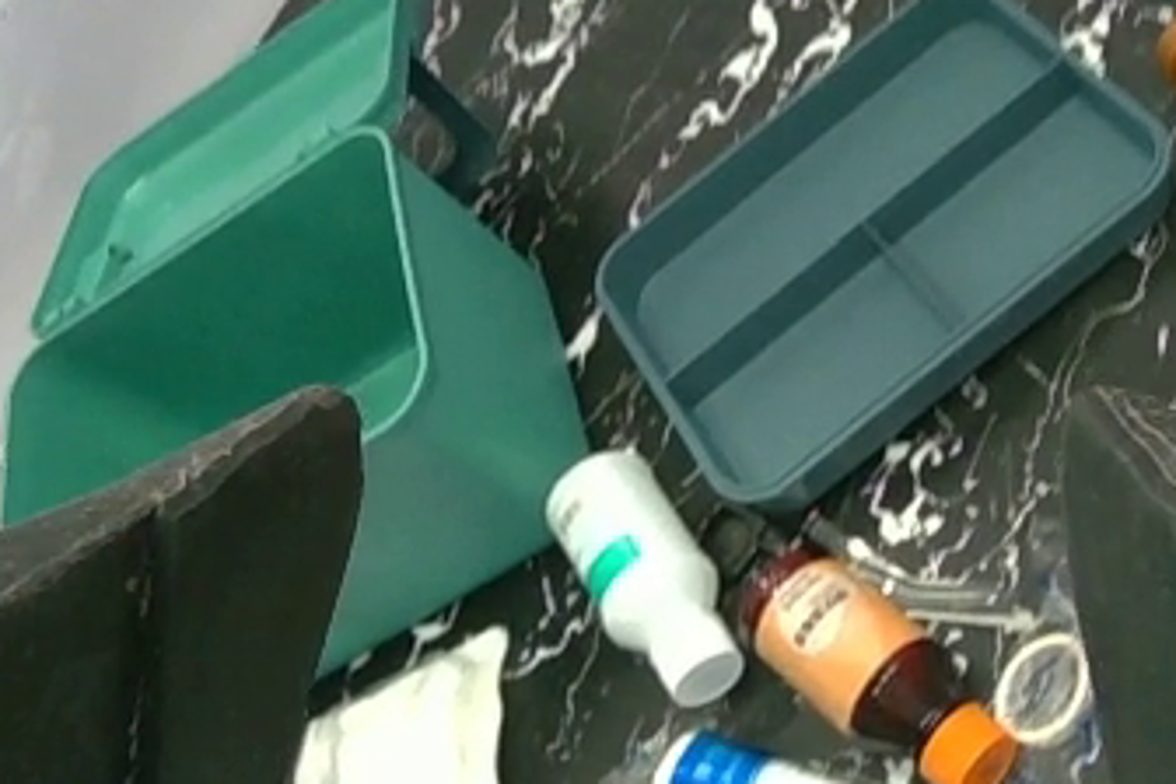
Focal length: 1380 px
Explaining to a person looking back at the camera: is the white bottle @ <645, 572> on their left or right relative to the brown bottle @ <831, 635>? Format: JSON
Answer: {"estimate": "right"}
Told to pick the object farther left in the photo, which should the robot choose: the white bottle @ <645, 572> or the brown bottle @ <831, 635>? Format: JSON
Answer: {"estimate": "the white bottle"}
